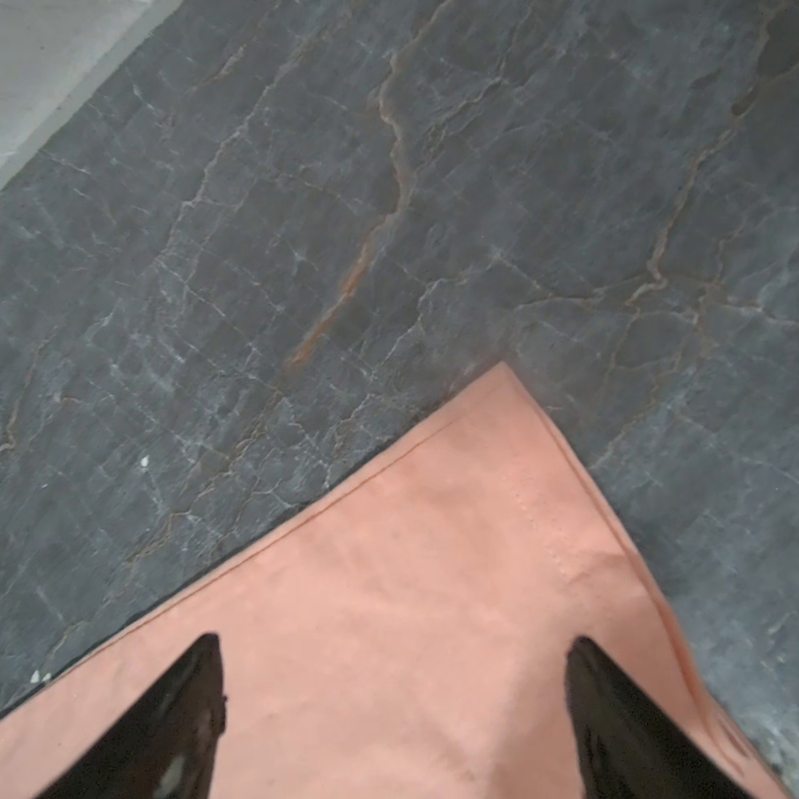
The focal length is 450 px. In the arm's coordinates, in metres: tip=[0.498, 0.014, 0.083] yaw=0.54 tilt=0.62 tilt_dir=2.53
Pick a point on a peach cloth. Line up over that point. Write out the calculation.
Peach cloth: pixel (404, 611)
Where the gripper would land: (447, 567)
Gap right in the image: about -0.016 m
Gap up in the image: about -0.016 m
Image right, in the arm's axes = (cos(yaw), sin(yaw)) = (cos(0.54), sin(0.54)) = (0.858, 0.514)
Image up, in the arm's axes = (-sin(yaw), cos(yaw)) = (-0.514, 0.858)
Move = gap right * image right + gap up * image up = -0.016 * (0.858, 0.514) + (-0.016) * (-0.514, 0.858) = (-0.006, -0.022) m
Target = tip + move = (0.498, 0.014) + (-0.006, -0.022) = (0.492, -0.008) m
Length of the move = sqrt((-0.006)^2 + (-0.022)^2) = 0.023 m
Lined up before the move (within 0.02 m)? 0.023 >= 0.02, so no
